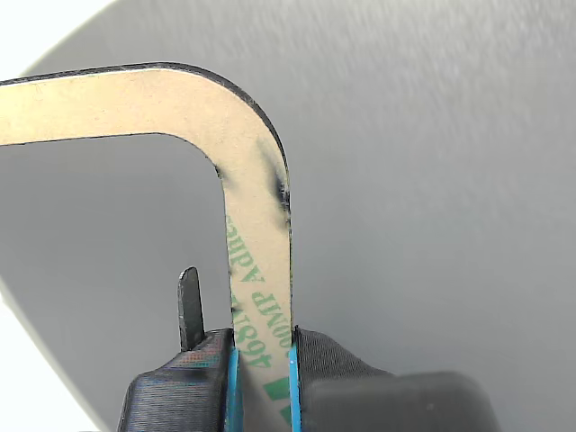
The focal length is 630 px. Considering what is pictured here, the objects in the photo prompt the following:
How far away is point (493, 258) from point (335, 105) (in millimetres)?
78

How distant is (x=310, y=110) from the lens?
0.654 feet

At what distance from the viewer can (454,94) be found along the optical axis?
0.195m

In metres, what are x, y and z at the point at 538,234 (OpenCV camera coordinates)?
(0.087, 0.001, 0.208)

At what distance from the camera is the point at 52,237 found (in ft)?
0.728

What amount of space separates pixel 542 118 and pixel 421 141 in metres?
0.045

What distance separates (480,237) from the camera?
210 mm

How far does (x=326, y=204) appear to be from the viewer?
0.210 metres

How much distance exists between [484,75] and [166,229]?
0.123 meters

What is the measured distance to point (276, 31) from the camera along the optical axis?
0.190 meters

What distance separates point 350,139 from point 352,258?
4.2 centimetres

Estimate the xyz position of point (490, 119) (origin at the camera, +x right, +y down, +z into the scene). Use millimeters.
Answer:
(65, -37, 197)

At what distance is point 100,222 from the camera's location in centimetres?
21.8

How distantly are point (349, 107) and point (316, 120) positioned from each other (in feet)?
0.038

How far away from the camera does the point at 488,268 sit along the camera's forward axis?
0.214 m

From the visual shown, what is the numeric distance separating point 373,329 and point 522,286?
58 mm

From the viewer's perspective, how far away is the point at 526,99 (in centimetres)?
19.3

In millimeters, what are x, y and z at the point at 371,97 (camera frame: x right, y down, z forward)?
(24, -43, 197)
